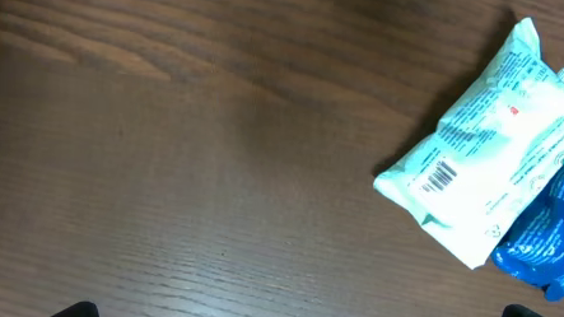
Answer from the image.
(1) What's the length of the vector from the teal packet at x=490, y=161 to pixel x=180, y=52 (inches)?
Solution: ~7.8 inches
(2) What's the length of the vector from pixel x=270, y=299 to pixel x=148, y=273 (inches)?
Solution: ~3.1 inches
(3) What's the length of the vector from pixel x=385, y=210 to pixel x=462, y=210 (inches)?
Solution: ~1.9 inches
(4) What's the length of the vector from pixel x=251, y=284 to pixel x=187, y=134 (inches)?
Solution: ~4.0 inches
(5) What's the range from the camera to the teal packet at x=490, y=161 (inches)?
Solution: ~9.1 inches
